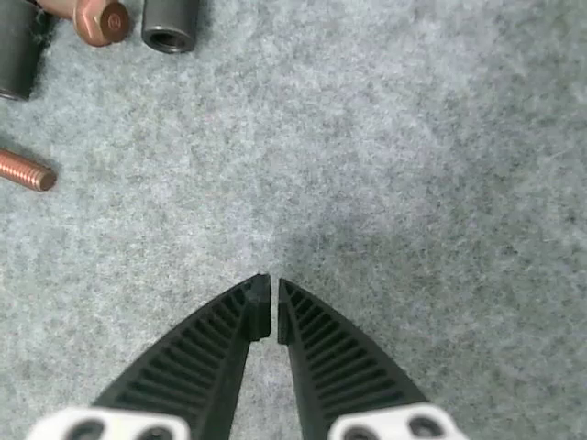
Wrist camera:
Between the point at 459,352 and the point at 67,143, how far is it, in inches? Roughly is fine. 6
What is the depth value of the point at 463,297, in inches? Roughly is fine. 5
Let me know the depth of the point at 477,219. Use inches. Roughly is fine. 5
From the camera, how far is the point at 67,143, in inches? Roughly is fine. 6
